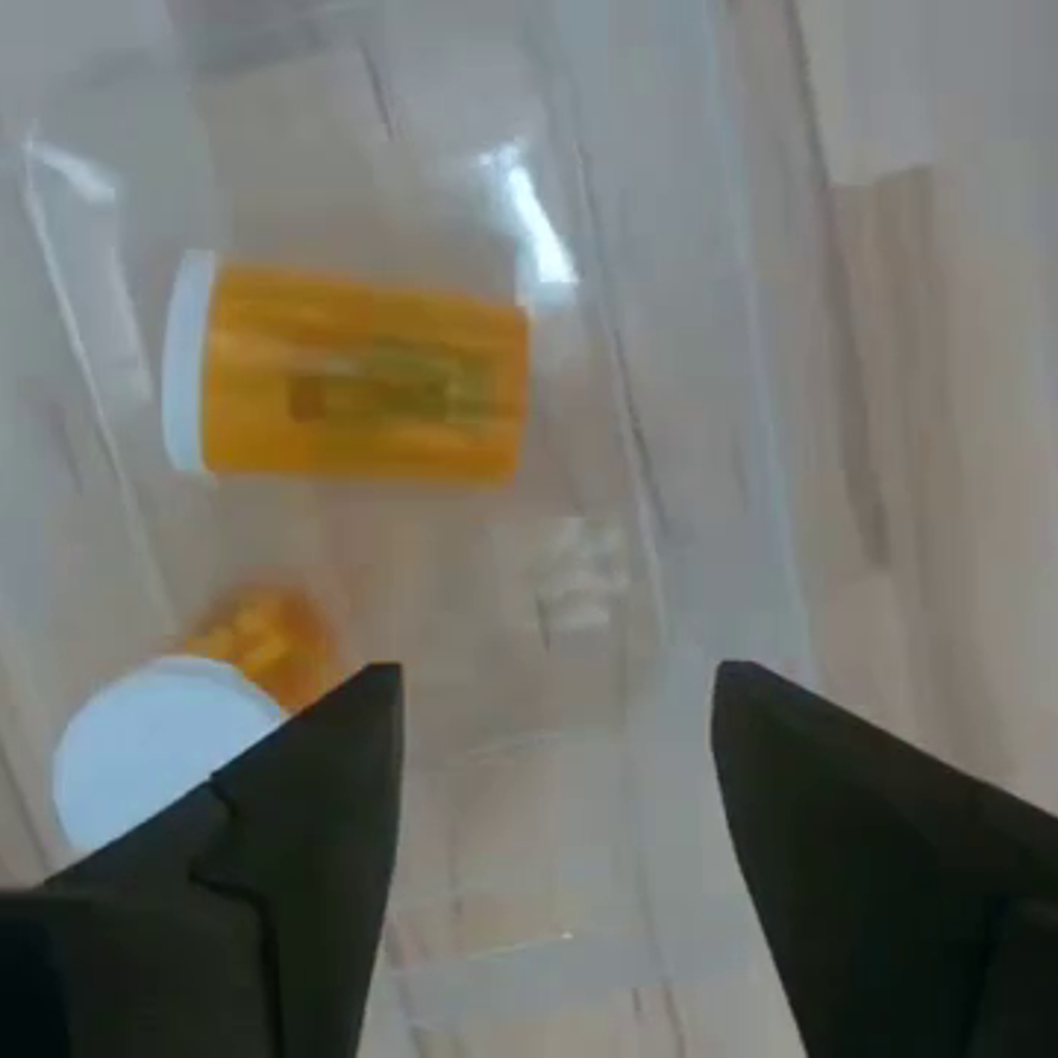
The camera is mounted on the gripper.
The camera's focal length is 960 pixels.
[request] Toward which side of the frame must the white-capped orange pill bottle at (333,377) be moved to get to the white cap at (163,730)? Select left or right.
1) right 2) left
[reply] 2) left
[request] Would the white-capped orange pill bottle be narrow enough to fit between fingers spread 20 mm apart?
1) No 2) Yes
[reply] 1) No
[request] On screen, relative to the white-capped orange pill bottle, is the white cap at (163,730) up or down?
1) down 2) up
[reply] 1) down
